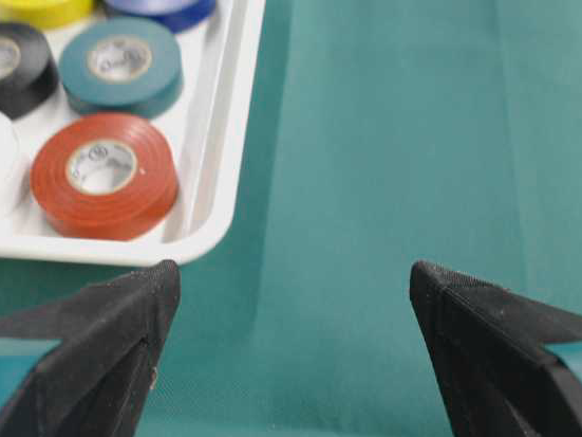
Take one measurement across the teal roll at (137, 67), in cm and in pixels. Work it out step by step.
True size ~ 6.9 cm
Edge pixels: (59, 67), (181, 67)
Size in pixels = 181 - 59 = 122 px
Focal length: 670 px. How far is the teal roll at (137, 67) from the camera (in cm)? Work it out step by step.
Distance from the camera = focal length * true size / size in pixels = 670 * 6.9 / 122 = 37.9 cm
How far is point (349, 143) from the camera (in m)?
0.378
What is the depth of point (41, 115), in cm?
38.9
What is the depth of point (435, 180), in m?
0.363
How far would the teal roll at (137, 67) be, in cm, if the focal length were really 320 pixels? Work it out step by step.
Distance from the camera = focal length * true size / size in pixels = 320 * 6.9 / 122 = 18.1 cm
